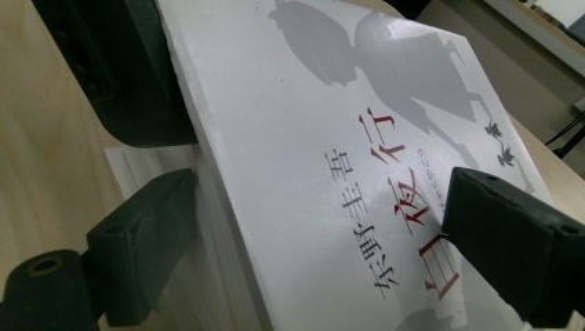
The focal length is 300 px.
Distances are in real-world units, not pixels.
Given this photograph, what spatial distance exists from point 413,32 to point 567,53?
132.8 cm

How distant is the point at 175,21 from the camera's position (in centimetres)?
6.3

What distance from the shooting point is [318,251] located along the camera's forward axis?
2.49 inches

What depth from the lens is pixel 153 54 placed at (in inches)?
2.39

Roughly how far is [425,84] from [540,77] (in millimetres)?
1384

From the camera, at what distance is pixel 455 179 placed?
8.2 cm

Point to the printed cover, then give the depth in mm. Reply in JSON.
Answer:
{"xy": [373, 171], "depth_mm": 84}

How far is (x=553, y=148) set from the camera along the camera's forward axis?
1060 millimetres

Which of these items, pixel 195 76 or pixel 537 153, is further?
pixel 537 153

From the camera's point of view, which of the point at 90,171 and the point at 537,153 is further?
the point at 537,153

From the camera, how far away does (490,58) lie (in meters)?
1.238

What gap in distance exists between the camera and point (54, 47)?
0.145 m

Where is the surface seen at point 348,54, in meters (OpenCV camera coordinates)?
(0.018, -0.036, 0.098)

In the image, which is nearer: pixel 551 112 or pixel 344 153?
pixel 344 153

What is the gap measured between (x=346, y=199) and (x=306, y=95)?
2.9 centimetres

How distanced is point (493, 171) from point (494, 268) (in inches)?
2.97

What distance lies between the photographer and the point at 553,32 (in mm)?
1064

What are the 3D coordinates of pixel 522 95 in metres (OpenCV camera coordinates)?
(0.919, -0.277, 1.188)
